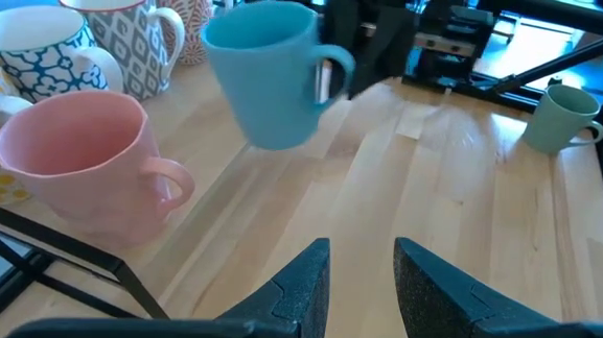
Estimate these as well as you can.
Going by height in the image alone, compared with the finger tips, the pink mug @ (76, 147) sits higher.
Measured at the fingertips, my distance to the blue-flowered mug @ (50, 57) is 318 mm.
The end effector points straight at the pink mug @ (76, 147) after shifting 199 mm to the left and 1 mm up.
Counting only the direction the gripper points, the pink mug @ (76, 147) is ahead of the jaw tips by 149 mm.
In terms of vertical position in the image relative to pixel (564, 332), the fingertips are further up.
